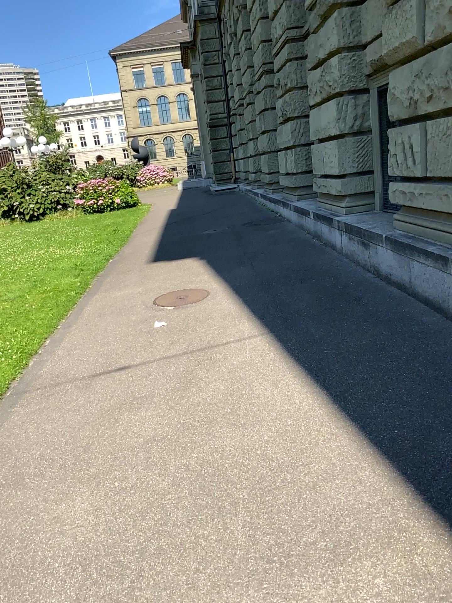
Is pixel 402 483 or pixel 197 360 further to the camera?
pixel 197 360

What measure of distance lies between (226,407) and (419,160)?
280 centimetres

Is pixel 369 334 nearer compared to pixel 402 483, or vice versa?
pixel 402 483

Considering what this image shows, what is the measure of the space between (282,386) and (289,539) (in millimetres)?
1347

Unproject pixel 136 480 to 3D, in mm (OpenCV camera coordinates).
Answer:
(-445, 933, 2531)

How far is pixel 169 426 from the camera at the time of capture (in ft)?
9.85

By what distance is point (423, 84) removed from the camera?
4.06 meters

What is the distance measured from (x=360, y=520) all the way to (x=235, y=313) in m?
2.92

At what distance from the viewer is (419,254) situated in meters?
4.46

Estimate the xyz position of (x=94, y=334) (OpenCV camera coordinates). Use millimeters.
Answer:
(-1249, 378, 4805)

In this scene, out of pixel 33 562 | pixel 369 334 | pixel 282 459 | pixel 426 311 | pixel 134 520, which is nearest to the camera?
pixel 33 562

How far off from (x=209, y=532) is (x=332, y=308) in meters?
2.79

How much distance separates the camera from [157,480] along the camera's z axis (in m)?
2.51

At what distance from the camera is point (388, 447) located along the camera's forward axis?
246cm

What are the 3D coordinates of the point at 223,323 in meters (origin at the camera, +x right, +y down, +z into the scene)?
(-0.01, 0.26, 4.62)

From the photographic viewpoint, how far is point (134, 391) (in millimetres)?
3533

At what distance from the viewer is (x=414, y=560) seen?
182 centimetres

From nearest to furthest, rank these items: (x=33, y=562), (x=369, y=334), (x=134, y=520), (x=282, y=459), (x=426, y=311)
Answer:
(x=33, y=562), (x=134, y=520), (x=282, y=459), (x=369, y=334), (x=426, y=311)

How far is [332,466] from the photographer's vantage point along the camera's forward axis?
7.89 ft

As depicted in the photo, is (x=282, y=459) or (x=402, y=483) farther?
(x=282, y=459)

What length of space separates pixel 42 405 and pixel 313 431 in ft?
6.28

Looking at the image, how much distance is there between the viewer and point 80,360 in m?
4.23

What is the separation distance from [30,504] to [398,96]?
4292mm
